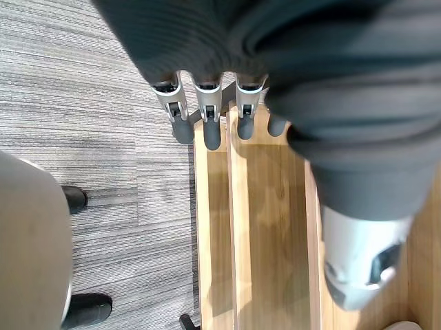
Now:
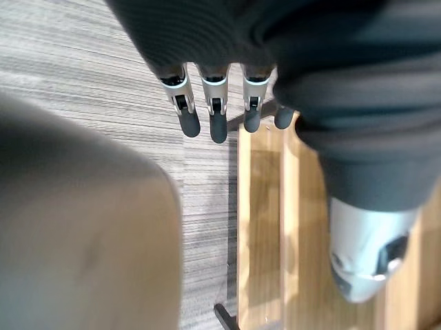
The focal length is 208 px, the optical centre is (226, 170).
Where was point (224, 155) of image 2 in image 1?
[183, 158]
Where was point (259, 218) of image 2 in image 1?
[219, 222]
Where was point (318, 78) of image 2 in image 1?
on the gripper
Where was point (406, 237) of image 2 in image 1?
on the gripper
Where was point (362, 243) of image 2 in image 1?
on the gripper
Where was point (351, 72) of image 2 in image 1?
on the gripper
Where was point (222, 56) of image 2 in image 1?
on the gripper
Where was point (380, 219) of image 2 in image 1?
on the gripper
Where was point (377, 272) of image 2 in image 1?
on the gripper
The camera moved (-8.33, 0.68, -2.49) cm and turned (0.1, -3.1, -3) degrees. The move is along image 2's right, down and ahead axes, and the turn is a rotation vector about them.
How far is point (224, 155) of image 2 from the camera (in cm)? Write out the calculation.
Same point in image 1: (183, 158)
Lens distortion: small
With the camera's turn undone = (183, 158) rotated by (-0.1, 3.1, 3) degrees = (195, 157)
Disparity in x = 195 − 224 = -29 px
Pixels from centre = 195 − 226 = -31 px
Depth = (focal length × move right − pixels from centre × move ahead) / disparity = (208 × (-8.33) − (-31) × (-2.49)) / (-29) = (-1732.64 − 77.19) / (-29) = -1809.83 / (-29) = 62.4 cm
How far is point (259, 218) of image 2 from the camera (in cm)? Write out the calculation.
Same point in image 1: (219, 222)
Lens distortion: small
With the camera's turn undone = (219, 222) rotated by (-0.1, 3.1, 3) degrees = (228, 222)
Disparity in x = 228 − 259 = -31 px
Pixels from centre = 228 − 226 = 2 px
Depth = (focal length × move right − pixels from centre × move ahead) / disparity = (208 × (-8.33) − 2 × (-2.49)) / (-31) = (-1732.64 − (-4.98)) / (-31) = -1727.66 / (-31) = 55.7 cm
